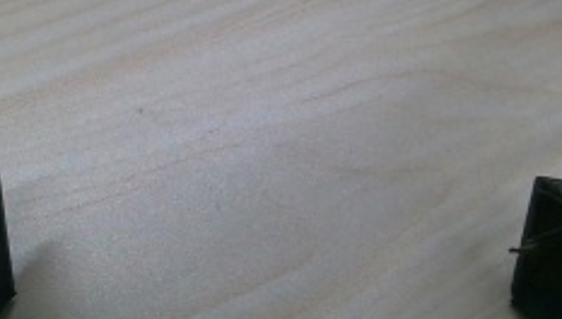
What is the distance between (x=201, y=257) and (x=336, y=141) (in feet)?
0.13

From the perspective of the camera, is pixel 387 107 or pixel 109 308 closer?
pixel 109 308

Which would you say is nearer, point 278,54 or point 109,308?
point 109,308

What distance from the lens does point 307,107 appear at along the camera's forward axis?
119mm

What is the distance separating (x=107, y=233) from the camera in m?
0.10

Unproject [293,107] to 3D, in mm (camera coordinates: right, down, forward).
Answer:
(2, -12, 119)

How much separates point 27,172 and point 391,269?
0.08m

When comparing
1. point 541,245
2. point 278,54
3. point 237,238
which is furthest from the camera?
point 278,54

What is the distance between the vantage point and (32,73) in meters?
0.12

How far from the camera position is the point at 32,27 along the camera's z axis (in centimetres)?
12.2

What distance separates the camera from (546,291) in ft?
0.28

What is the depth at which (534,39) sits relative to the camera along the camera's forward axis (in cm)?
13.4

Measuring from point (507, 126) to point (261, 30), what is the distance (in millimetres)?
60

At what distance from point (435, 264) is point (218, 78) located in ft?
0.20

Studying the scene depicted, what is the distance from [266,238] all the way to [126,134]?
3.8cm

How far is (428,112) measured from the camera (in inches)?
4.79

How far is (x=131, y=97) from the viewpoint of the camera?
11.6 centimetres

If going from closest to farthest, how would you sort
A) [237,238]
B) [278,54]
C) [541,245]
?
1. [541,245]
2. [237,238]
3. [278,54]

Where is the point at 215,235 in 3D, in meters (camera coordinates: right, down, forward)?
(-0.013, 0.015, 0.103)

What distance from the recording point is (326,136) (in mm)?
116

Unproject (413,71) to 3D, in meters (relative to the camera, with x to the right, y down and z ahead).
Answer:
(0.030, -0.020, 0.127)

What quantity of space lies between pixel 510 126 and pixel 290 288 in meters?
0.06

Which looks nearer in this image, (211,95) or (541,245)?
(541,245)
